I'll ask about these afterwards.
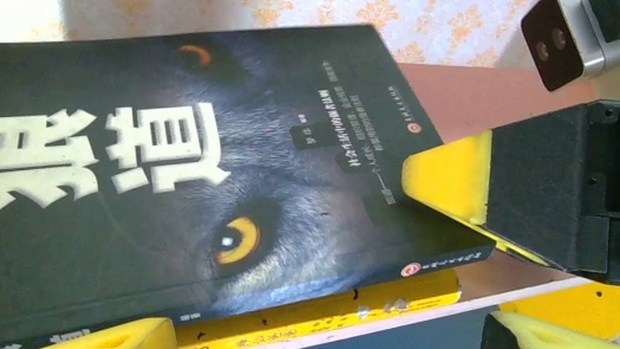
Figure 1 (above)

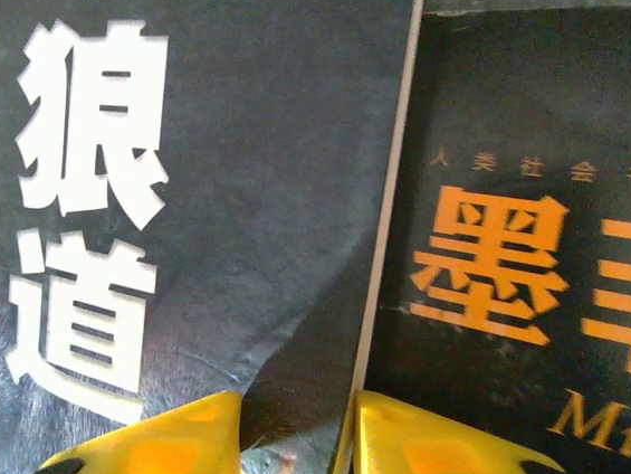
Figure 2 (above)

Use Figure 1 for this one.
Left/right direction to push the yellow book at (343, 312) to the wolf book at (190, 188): left.
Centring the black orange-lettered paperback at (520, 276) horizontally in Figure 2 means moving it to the left.
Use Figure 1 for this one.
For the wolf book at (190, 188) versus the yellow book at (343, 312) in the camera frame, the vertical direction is up.
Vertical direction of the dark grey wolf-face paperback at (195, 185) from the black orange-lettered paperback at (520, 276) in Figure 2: up
